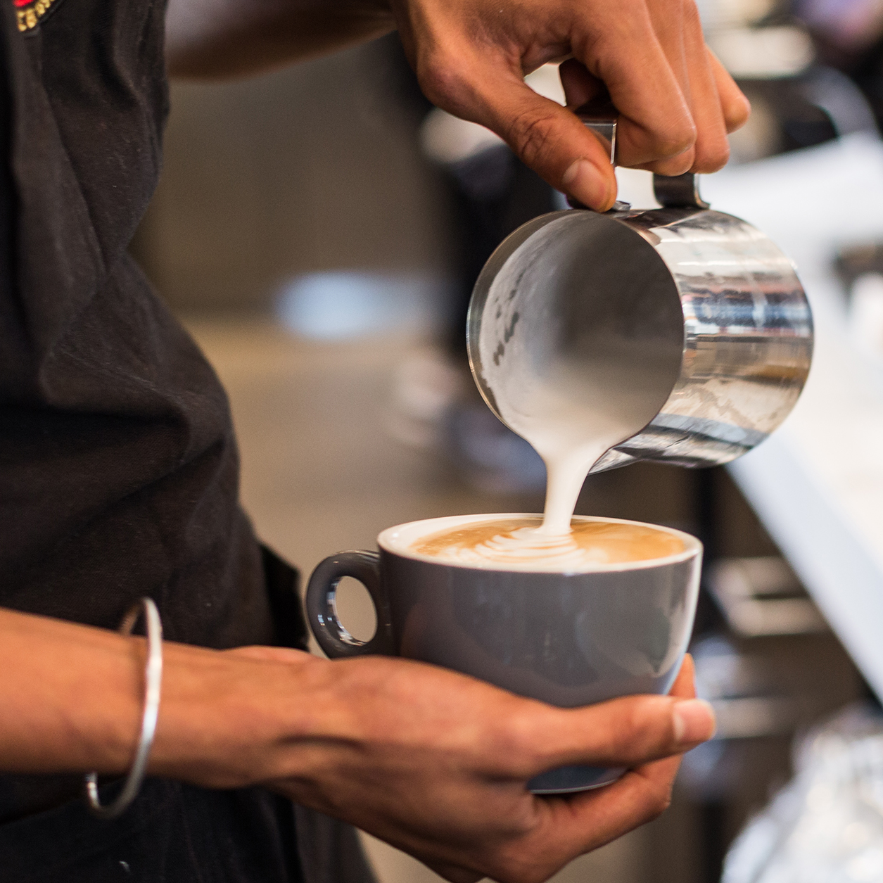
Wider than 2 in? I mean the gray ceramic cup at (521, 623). Yes.
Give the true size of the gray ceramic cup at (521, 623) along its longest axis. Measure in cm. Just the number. 11.5
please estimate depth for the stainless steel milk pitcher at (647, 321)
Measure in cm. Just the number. 62.0
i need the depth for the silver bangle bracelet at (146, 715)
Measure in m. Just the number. 0.461
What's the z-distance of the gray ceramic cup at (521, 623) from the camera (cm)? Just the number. 51.4
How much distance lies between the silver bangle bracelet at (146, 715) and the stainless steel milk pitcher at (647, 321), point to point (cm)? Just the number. 26.1
